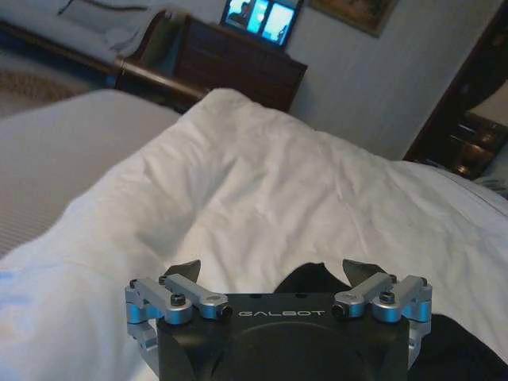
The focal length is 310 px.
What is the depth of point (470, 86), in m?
3.137
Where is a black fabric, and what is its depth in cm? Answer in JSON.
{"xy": [452, 355], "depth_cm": 42.0}
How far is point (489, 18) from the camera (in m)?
3.094
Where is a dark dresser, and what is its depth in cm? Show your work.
Pixel: (217, 57)
Endpoints: (180, 46), (299, 83)
Apparent size = √((299 − 180)² + (83 − 46)²) = 125 px
True size ≈ 113.8 cm
Distance from the camera = focal length × true size ÷ apparent size = 310 × 113.8 ÷ 125 = 282.2 cm
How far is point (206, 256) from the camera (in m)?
0.425
